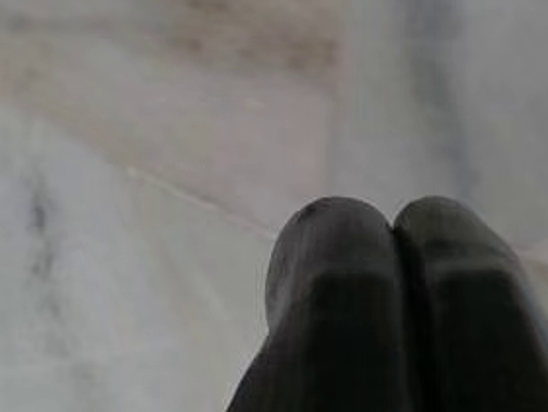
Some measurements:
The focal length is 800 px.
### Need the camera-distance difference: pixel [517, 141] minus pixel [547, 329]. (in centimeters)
Around 56.9 centimetres deeper.

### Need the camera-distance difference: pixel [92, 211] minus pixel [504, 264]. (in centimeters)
Around 62.6 centimetres deeper.

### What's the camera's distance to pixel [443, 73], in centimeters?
64.9 centimetres.

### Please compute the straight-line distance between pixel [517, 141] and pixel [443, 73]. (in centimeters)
Around 8.3 centimetres.

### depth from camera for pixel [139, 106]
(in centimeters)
The camera is 69.4 centimetres from pixel [139, 106].

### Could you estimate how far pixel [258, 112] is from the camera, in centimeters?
Somewhere near 67.5 centimetres.

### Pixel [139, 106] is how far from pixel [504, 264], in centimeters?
roughly 64.1 centimetres

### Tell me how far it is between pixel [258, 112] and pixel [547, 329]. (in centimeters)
I get 61.5 centimetres.

